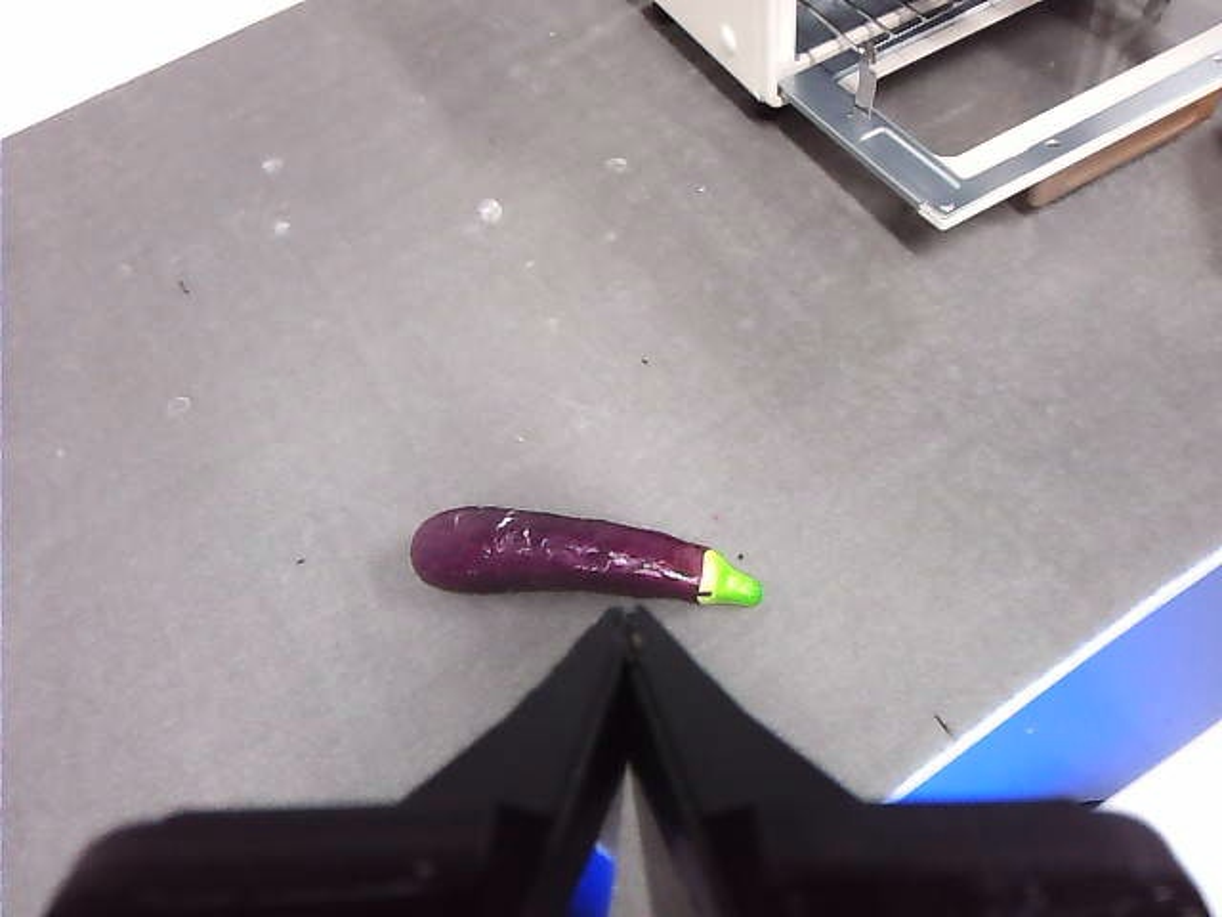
Is the purple eggplant more than 60 mm in width? Return a boolean. False
How long is the purple eggplant, as best you can tell? 153 mm
